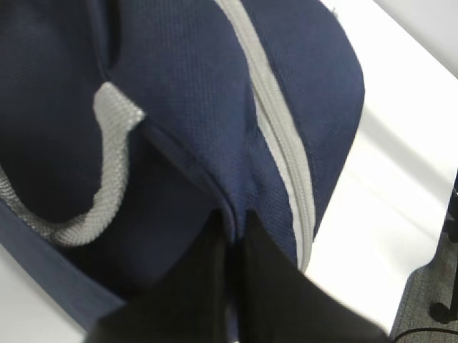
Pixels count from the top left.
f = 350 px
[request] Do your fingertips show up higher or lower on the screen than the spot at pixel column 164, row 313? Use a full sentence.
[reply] The fingertips are higher in the photo.
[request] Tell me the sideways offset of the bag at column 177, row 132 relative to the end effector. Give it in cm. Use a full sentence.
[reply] The lateral move that lines the hand up with the bag at column 177, row 132 is 1.8 cm to the left.
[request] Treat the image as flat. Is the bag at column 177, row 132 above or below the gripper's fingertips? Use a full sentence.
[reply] In the image, the bag at column 177, row 132 is above the gripper's fingertips.
